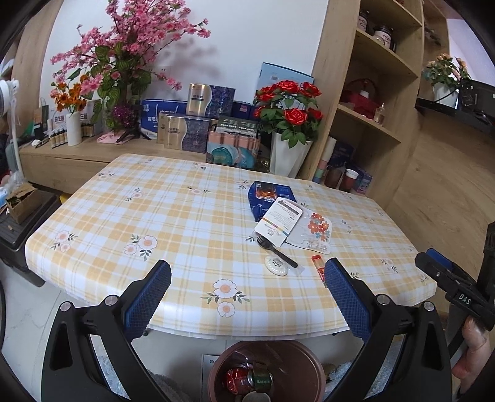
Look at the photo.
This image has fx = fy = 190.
On which side should I place a label so it stays clear of the yellow plaid cloth at (147, 210), left or right?
=> Right.
To centre the yellow plaid cloth at (147, 210) in the photo, should the camera be panned left or right?
=> Left.
